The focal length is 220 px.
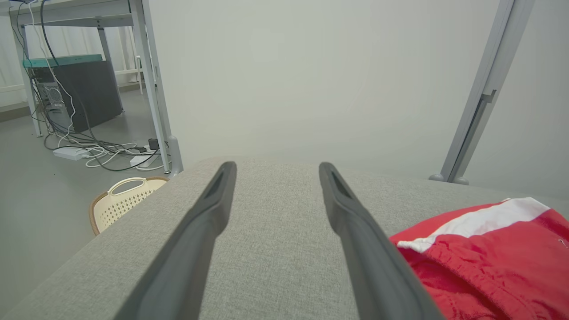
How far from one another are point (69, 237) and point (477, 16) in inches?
59.33

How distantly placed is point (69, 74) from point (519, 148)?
7.586ft

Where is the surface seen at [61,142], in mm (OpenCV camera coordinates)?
(-1617, -83, 1526)

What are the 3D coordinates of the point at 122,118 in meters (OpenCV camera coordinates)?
(-1.440, -0.317, 1.919)

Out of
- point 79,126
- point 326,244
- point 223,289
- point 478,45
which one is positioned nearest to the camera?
point 223,289

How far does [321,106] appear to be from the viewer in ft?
2.27

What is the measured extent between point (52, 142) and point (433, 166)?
2.36 metres

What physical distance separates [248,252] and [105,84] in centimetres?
217.5

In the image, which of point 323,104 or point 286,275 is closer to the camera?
point 286,275

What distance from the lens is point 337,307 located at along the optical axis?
19.2 centimetres

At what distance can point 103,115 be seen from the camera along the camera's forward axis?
176.8 cm

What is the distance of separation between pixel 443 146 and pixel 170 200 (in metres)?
0.72

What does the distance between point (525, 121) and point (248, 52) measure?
31.54 inches

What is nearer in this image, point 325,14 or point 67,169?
point 325,14

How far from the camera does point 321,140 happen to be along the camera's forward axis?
741mm

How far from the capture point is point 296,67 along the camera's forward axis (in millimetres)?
663

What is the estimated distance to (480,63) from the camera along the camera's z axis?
0.53 m

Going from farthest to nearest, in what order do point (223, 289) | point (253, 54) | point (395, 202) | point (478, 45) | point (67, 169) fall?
point (67, 169)
point (253, 54)
point (478, 45)
point (395, 202)
point (223, 289)

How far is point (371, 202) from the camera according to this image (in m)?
0.33

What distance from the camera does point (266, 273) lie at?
22.3 cm

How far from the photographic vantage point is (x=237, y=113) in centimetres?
78.9

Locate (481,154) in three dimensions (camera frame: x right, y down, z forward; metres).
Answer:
(0.581, 0.002, 0.619)

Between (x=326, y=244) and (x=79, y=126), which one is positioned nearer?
(x=326, y=244)
